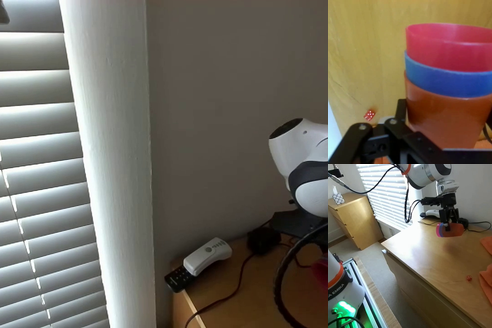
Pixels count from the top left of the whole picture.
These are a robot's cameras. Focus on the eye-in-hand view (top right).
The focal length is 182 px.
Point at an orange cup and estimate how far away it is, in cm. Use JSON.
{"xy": [448, 118], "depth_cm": 12.7}
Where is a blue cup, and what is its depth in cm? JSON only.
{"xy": [453, 81], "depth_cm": 11.1}
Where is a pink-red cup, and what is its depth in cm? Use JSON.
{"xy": [453, 55], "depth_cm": 10.3}
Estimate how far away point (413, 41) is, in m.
0.116
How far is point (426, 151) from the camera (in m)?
0.087
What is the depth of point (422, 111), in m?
0.132
